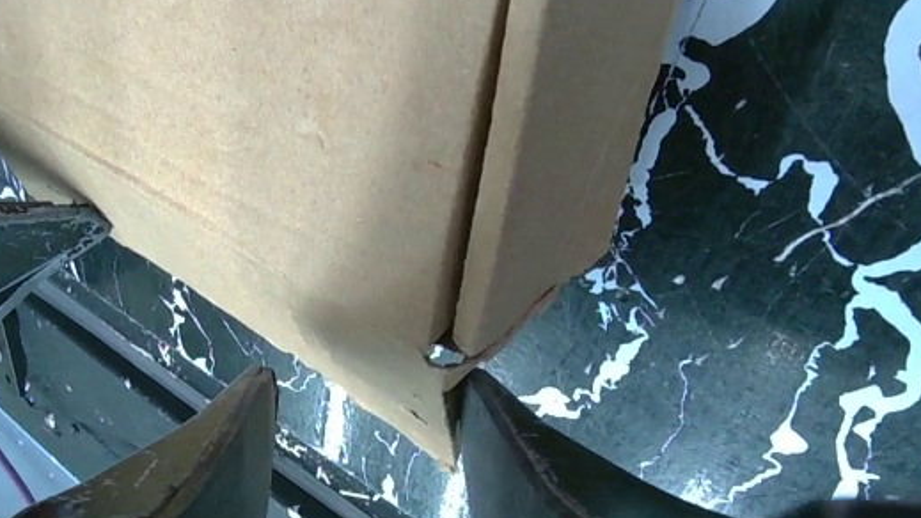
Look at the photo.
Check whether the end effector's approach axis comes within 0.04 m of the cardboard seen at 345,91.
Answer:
No.
